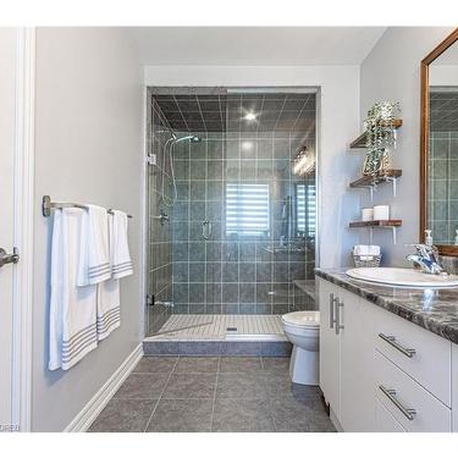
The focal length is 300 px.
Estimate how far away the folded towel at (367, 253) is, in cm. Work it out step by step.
Edges: (352, 252), (381, 253)
Actual size ≈ 20.6 cm
Size in the image = sqrt((381 - 352)^2 + (253 - 252)^2) = 29 px
Depth = focal length * actual size / size in the image = 300 * 20.6 / 29 = 213.1 cm
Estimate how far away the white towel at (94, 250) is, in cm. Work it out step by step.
Edges: (94, 205), (94, 285)
Actual size ≈ 38.6 cm
Size in the image = 285 - 205 = 80 px
Depth = focal length * actual size / size in the image = 300 * 38.6 / 80 = 144.8 cm
